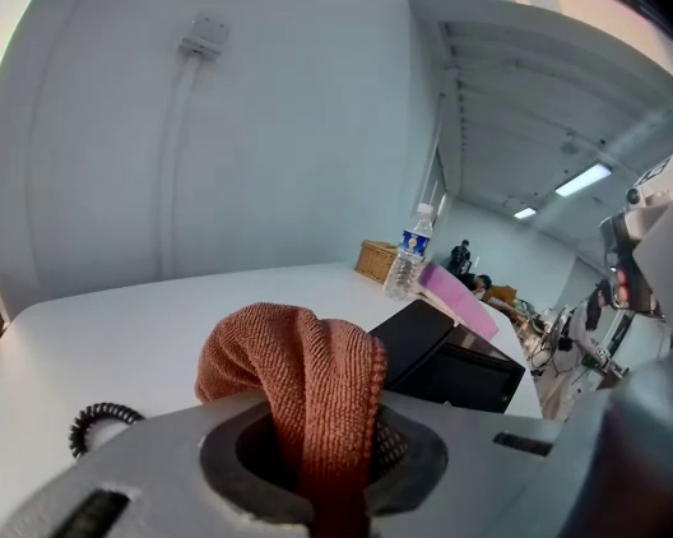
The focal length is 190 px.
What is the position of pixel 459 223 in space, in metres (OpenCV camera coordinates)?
(3.066, -1.166, 4.436)

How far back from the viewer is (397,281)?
0.44 meters

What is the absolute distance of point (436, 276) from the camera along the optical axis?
0.50 m

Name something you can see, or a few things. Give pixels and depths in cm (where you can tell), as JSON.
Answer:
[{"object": "cord", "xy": [101, 423]}, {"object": "cloth", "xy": [314, 411], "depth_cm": 6.8}, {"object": "phone", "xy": [413, 332], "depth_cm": 15.5}]

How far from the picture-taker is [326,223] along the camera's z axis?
77.4 cm

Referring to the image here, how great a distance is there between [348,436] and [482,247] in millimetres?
5584

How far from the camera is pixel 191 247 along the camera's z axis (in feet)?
1.23

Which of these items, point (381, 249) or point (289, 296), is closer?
point (289, 296)

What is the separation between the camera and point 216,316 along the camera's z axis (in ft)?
0.77

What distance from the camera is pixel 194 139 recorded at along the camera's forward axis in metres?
0.29

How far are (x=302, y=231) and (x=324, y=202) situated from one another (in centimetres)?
14.5

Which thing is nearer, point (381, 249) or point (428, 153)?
point (381, 249)

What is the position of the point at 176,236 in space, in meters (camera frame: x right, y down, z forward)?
(-0.342, -0.079, 0.336)

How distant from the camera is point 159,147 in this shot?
0.808 ft

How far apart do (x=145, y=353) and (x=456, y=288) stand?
2.001ft

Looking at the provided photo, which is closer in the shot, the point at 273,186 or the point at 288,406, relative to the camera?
the point at 288,406

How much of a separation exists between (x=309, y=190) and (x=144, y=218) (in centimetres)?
47.6

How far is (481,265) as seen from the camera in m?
4.36
